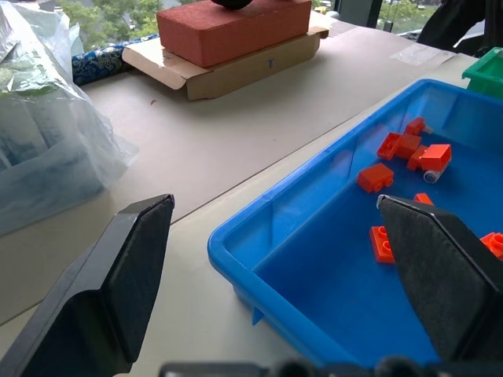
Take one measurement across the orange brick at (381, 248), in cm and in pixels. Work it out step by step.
True span ≈ 3.1 cm
Edges: (376, 226), (385, 262)
Span in the image = √((385 - 376)² + (262 - 226)²) = 37 px
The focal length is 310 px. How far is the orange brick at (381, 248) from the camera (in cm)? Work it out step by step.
Depth = focal length × true span / span in the image = 310 × 3.1 / 37 = 26.0 cm
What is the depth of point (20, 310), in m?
0.219
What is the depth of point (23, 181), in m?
0.237
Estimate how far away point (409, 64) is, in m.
0.544
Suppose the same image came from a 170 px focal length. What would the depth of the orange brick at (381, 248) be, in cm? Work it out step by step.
Depth = focal length × true span / span in the image = 170 × 3.1 / 37 = 14.2 cm
